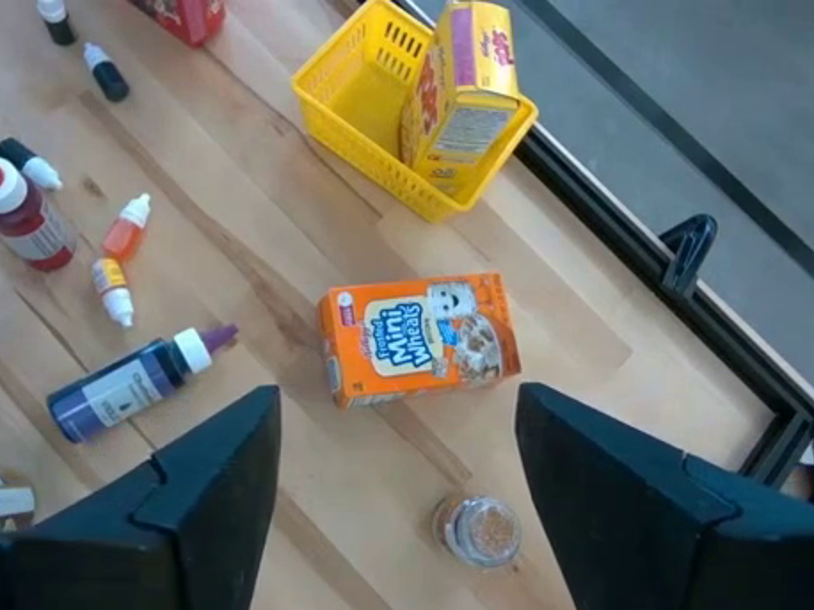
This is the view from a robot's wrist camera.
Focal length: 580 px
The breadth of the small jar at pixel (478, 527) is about 4 centimetres.
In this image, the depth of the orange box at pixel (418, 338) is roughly 38 centimetres.
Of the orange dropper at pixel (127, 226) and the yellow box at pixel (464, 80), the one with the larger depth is the orange dropper.
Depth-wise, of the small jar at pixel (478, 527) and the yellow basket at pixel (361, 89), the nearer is the small jar.
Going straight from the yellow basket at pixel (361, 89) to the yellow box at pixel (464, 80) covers 15 centimetres.
